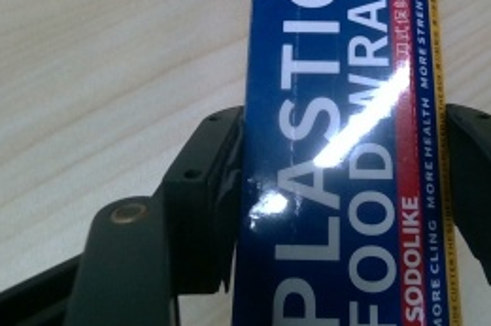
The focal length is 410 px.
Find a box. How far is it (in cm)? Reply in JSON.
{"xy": [346, 257], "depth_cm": 7.6}
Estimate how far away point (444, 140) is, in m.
0.087
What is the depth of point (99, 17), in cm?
14.9
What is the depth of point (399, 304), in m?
0.074
